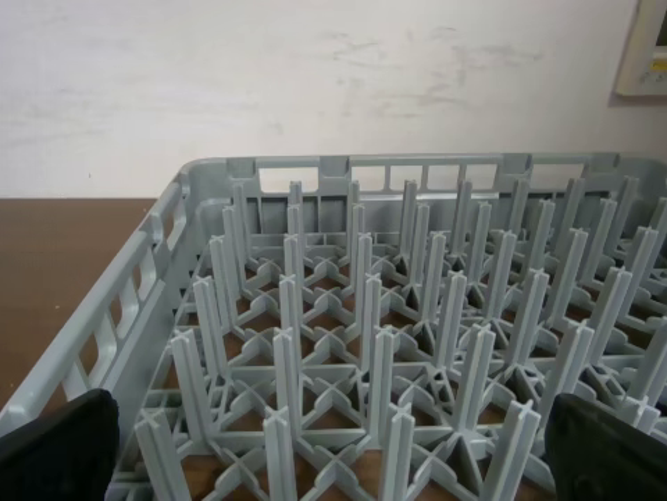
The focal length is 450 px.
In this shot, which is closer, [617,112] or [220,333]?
[220,333]

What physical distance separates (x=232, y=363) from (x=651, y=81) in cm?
60.8

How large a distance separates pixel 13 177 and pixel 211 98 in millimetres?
307

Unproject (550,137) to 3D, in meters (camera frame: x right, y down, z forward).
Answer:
(0.292, -0.152, 0.605)

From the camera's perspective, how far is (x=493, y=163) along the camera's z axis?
469 millimetres

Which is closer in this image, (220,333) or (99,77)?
(220,333)

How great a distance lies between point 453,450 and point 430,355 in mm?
83

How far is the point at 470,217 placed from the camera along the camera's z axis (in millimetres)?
493

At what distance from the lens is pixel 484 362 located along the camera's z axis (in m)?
0.256

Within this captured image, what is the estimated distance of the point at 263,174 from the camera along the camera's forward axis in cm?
61.6

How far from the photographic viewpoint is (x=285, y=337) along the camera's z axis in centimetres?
23.8

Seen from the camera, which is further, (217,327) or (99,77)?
(99,77)

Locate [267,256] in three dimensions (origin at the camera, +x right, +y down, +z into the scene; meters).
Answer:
(-0.069, 0.007, 0.476)

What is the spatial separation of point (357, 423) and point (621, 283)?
0.195 metres

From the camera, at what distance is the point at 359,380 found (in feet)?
1.014

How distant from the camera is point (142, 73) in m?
0.554

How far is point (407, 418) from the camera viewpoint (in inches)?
7.93

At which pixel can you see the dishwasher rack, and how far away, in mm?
(446, 320), 304 mm
